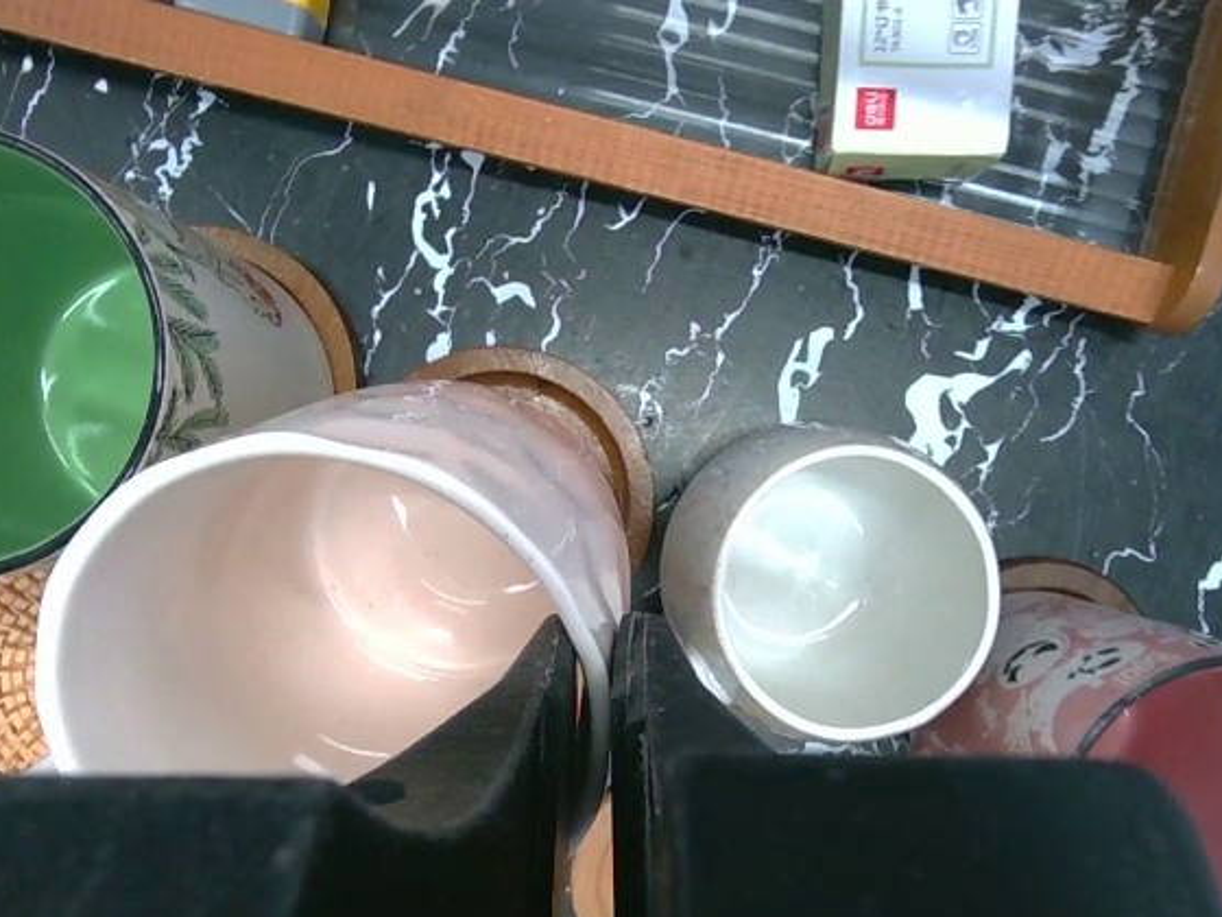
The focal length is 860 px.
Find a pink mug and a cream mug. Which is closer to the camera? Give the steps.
Pink mug: at (1081, 677), depth: about 21.3 cm
Cream mug: at (302, 590), depth: about 19.2 cm
Comparison: 19.2 < 21.3
Answer: cream mug
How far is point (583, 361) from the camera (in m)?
0.312
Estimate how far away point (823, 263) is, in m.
0.310
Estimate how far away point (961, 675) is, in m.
0.228
